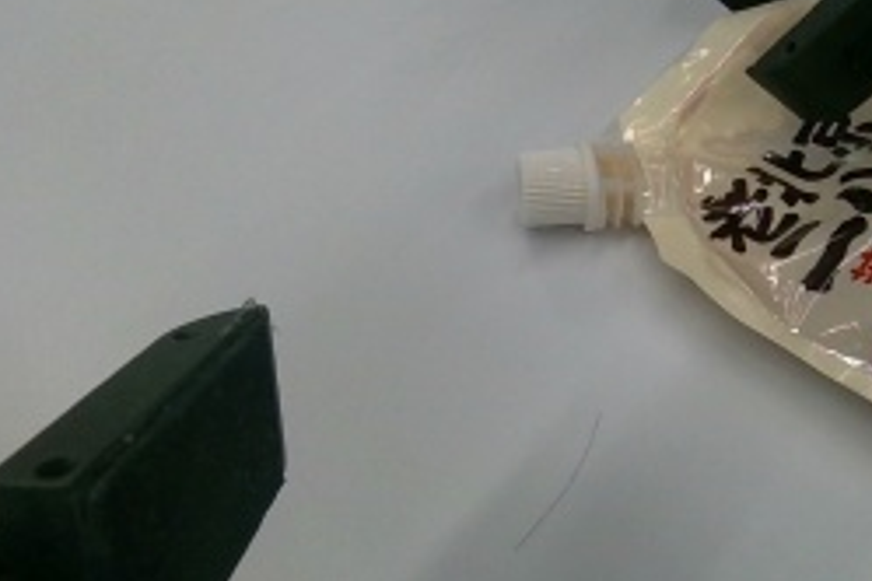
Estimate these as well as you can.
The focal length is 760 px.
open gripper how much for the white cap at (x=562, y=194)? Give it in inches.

0.7 in

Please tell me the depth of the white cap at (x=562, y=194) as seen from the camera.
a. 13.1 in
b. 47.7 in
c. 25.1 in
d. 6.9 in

d

